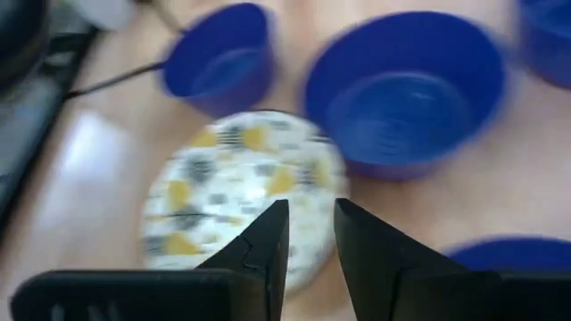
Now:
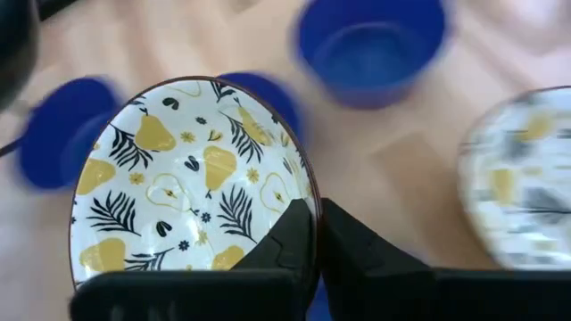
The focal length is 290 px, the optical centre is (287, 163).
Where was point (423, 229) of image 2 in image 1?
out of view
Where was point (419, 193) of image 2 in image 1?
out of view
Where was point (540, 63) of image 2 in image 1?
out of view
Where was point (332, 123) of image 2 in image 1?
[513, 102]
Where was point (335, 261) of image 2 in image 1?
on the gripper
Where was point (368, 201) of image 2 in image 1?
[556, 209]
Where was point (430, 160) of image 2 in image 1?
out of view
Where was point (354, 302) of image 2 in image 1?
on the gripper
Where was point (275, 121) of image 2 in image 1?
moved
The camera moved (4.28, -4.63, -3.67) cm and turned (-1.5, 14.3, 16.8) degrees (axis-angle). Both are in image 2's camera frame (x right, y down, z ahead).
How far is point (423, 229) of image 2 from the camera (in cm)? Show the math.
In image 1: out of view, so can't triangulate
Depth by eye ≈ 20.9 cm
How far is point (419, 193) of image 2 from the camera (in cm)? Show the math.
In image 1: out of view, so can't triangulate
Depth by eye ≈ 21.9 cm
